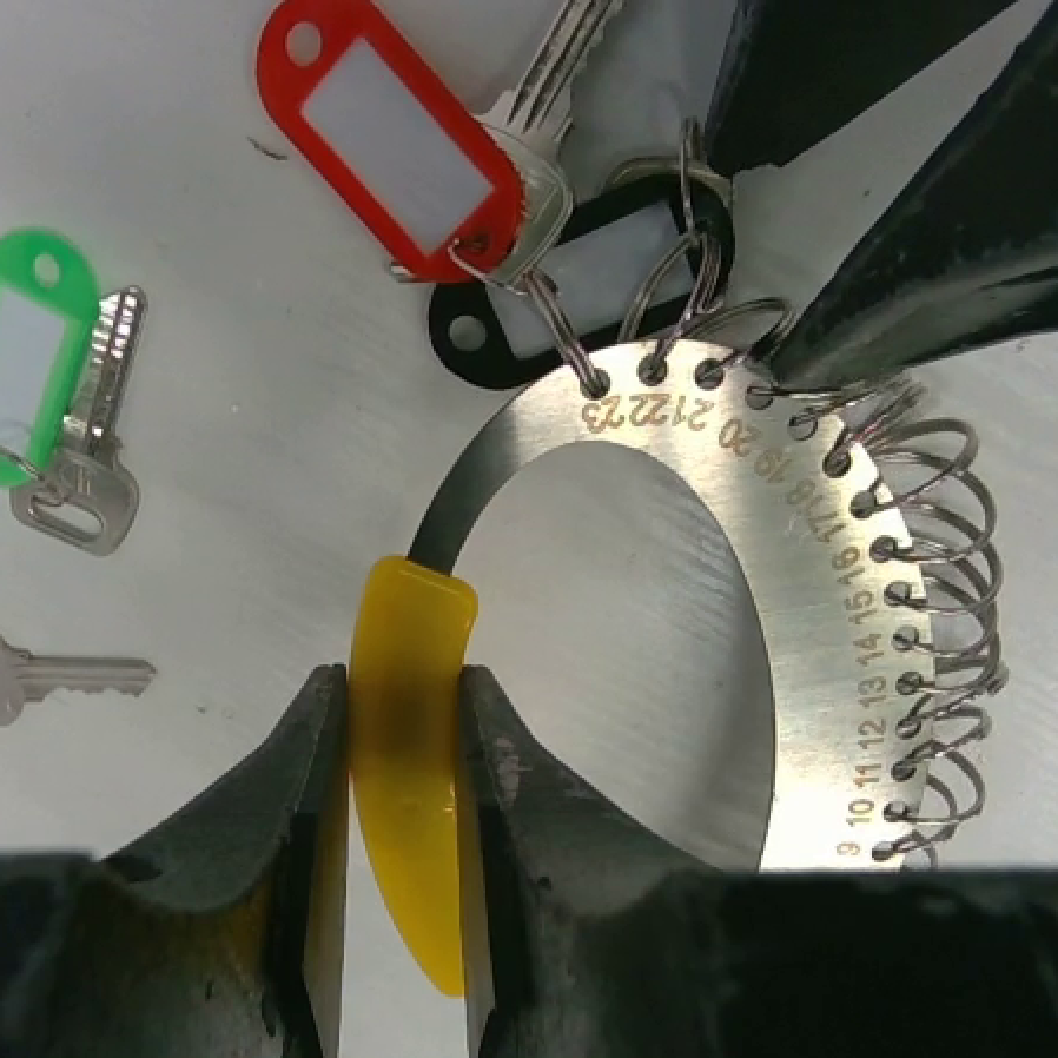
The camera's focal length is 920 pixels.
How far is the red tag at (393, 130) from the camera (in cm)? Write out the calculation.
Actual size ≈ 2.2 cm
Endpoints: (331, 185), (444, 86)
Apparent size = √((444 - 331)² + (185 - 86)²) = 150 px
Distance from the camera = focal length · actual size / apparent size = 920 · 2.2 / 150 = 13.5 cm
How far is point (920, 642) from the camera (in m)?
0.143
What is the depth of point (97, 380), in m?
0.164
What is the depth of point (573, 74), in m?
0.132
